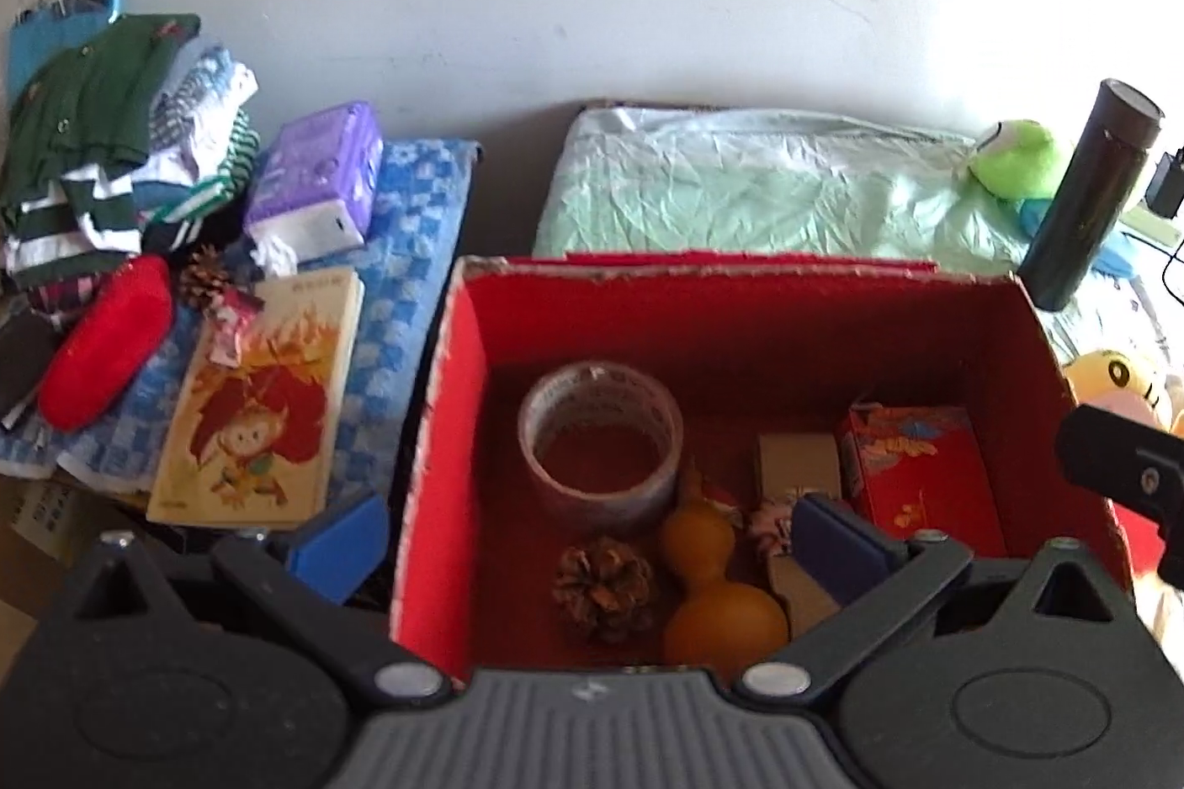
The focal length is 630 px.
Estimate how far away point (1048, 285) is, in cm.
42.8
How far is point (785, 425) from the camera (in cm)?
37.4
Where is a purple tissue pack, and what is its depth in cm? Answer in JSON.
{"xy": [312, 197], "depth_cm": 45.8}
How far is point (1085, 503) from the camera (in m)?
0.21
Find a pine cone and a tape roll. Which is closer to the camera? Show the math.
Pine cone: pixel (607, 580), depth ≈ 28.2 cm
Tape roll: pixel (583, 394), depth ≈ 35.1 cm
Compare the depths: 28.2 < 35.1
Closer: pine cone
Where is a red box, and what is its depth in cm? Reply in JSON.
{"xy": [915, 470], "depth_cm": 30.5}
